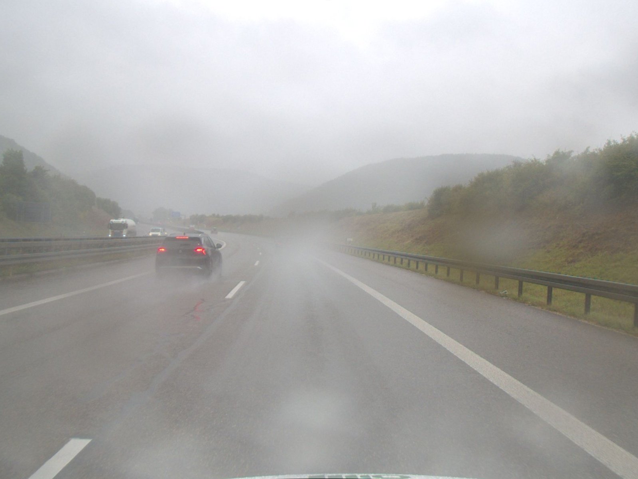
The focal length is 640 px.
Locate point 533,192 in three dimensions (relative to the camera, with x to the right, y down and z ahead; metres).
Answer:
(13.06, -2.70, 39.11)

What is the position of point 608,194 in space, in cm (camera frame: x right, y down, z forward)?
(1252, -185, 2767)

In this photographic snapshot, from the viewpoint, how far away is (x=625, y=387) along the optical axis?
6.72m

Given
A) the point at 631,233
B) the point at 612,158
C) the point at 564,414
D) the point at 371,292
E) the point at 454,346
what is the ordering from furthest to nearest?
the point at 612,158, the point at 631,233, the point at 371,292, the point at 454,346, the point at 564,414

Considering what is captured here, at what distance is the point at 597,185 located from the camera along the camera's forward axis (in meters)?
29.3

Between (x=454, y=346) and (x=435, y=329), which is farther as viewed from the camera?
(x=435, y=329)

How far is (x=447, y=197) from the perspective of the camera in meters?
59.1

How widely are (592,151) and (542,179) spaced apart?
5012 millimetres

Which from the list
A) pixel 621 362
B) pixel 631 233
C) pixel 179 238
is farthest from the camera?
pixel 631 233

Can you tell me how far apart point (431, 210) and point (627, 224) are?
129ft

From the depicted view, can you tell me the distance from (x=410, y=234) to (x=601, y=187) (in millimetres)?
30537

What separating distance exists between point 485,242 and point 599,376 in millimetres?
29947

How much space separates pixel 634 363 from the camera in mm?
7939

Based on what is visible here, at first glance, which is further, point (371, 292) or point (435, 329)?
point (371, 292)

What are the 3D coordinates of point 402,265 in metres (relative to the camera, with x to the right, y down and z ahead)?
(4.42, 1.32, 34.04)

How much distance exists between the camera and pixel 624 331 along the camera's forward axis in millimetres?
10990

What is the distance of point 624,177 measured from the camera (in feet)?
87.5

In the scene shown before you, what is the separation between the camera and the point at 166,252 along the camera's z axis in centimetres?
1994

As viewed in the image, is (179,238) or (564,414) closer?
(564,414)

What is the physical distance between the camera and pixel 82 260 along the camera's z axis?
100 ft

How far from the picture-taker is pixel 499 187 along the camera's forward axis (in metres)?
45.3

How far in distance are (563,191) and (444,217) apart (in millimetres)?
23243

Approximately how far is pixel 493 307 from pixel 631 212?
14191 millimetres
